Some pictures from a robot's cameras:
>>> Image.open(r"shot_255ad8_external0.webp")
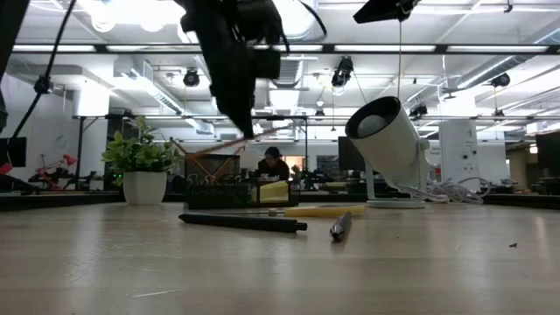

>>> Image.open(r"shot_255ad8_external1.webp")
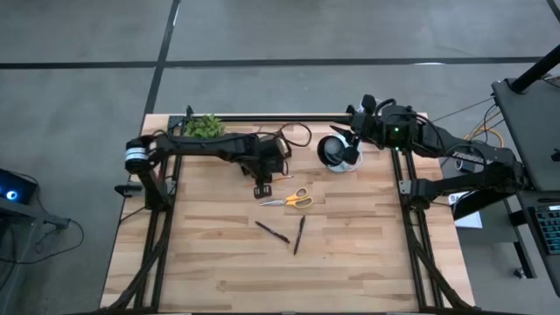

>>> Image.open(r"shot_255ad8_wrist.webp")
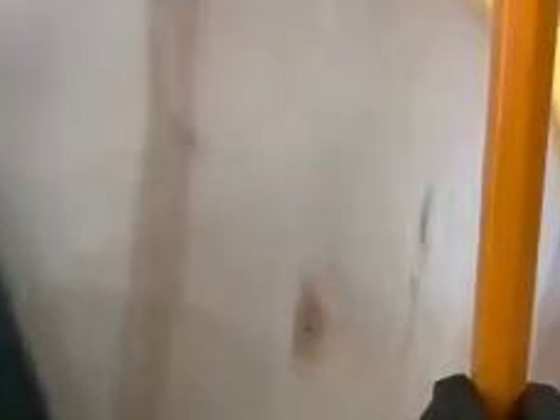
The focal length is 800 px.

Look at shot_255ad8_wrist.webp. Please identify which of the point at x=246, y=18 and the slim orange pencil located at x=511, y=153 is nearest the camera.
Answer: The slim orange pencil located at x=511, y=153.
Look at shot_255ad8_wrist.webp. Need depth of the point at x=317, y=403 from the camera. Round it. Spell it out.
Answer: Twenty-one centimetres.
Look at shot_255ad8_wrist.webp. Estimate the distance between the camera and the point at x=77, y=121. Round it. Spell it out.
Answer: Twenty-two centimetres.
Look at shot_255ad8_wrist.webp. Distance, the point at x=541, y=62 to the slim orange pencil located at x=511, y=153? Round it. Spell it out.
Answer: One centimetre.
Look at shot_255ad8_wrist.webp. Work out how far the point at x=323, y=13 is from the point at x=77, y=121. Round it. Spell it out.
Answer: Seven centimetres.
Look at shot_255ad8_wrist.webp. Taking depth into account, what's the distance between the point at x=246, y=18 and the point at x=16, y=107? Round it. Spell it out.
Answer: Six centimetres.
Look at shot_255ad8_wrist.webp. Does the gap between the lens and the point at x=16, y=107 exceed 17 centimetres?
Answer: Yep.
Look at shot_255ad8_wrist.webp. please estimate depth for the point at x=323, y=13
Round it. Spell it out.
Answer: Twenty-one centimetres.
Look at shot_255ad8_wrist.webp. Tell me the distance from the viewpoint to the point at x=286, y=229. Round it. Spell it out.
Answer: Twenty-one centimetres.
